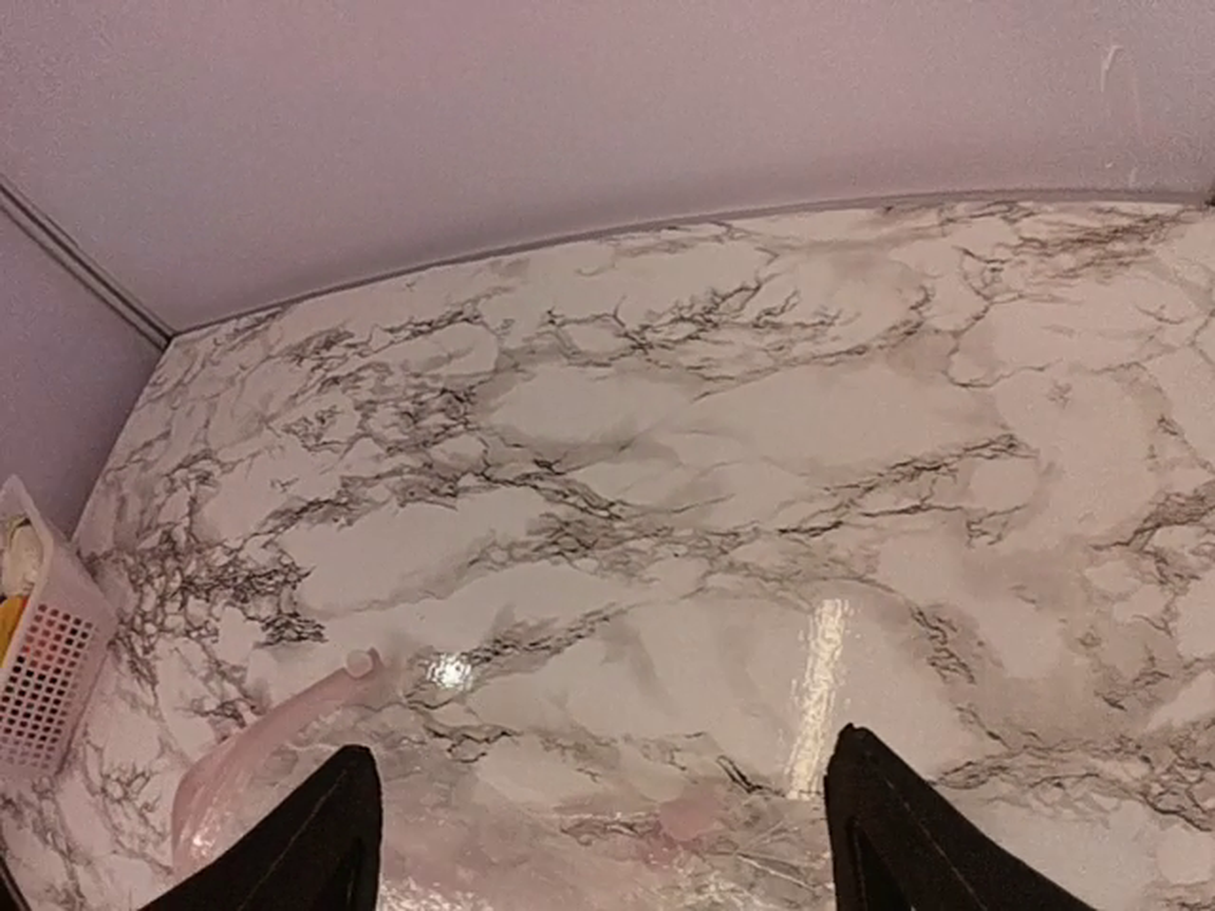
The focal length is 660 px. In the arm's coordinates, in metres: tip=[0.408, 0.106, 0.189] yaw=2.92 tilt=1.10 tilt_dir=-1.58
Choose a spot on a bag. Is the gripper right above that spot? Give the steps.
Bag: at (485, 864)
Where the gripper would land: (768, 811)
Error right in the picture ≈ -0.135 m
Error up in the picture ≈ -0.021 m
Picture right, in the arm's axes = (cos(yaw), sin(yaw)) = (cos(2.92), sin(2.92)) = (-0.976, 0.220)
Picture up, in the arm's axes = (-sin(yaw), cos(yaw)) = (-0.220, -0.976)
Move = error right · picture right + error up · picture up = -0.135 · (-0.976, 0.220) + (-0.021) · (-0.220, -0.976) = (0.136, -0.009) m
Goal = tip + move = (0.408, 0.106) + (0.136, -0.009) = (0.544, 0.097) m
Distance to move = √(0.136² + (-0.009)²) = 0.136 m
Lined up (within 0.02 m)? 0.136 ≥ 0.02, so no
